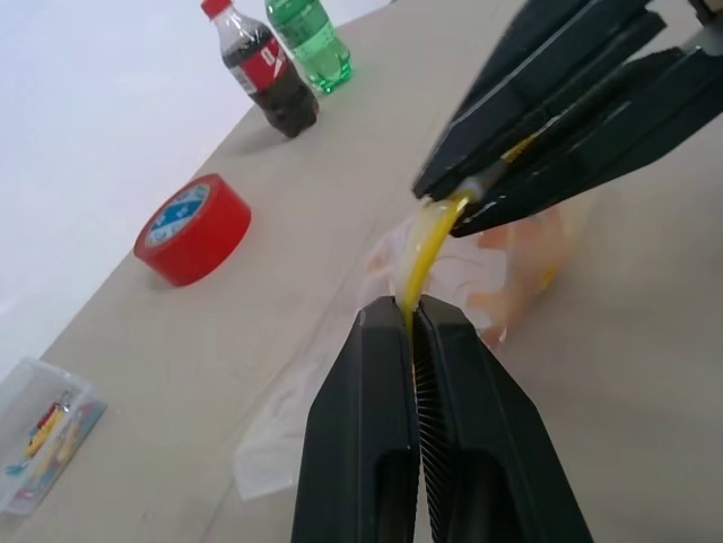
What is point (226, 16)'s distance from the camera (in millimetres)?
435

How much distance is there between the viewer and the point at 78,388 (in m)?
0.361

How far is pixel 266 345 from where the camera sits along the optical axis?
30.5 cm

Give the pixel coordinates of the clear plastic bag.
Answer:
(452, 266)

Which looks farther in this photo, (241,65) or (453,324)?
(241,65)

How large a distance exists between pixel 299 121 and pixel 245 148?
0.117 m

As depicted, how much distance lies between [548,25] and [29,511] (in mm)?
443

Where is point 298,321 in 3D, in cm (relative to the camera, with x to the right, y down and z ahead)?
(-4.2, 3.2, 30.2)

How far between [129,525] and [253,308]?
159 mm

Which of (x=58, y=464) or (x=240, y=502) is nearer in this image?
(x=240, y=502)

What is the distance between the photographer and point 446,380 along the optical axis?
66 millimetres

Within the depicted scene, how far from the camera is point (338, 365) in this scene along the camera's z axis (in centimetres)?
7.4

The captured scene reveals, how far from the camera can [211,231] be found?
0.415 m

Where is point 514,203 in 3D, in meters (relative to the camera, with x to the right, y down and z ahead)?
(0.033, -0.015, 0.094)

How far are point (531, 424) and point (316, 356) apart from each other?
0.215 meters

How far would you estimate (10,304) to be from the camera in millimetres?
615

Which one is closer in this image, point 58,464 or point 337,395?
point 337,395

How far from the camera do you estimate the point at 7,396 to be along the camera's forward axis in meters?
0.393
